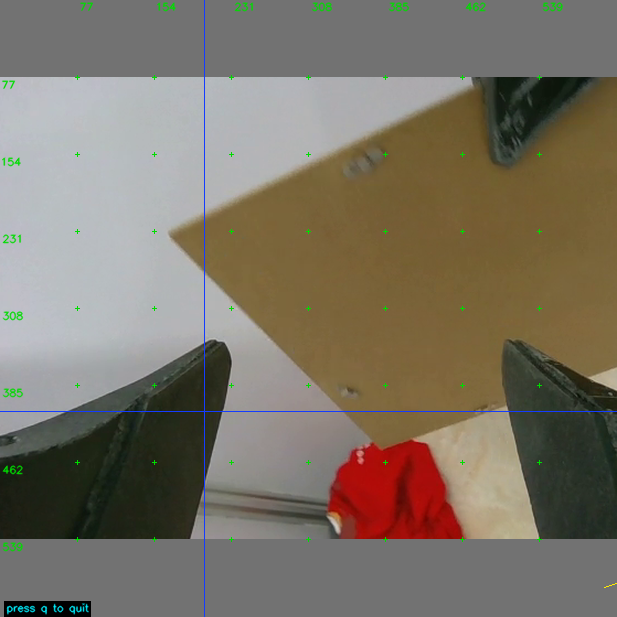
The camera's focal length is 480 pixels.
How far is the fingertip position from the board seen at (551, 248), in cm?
~18.6 cm
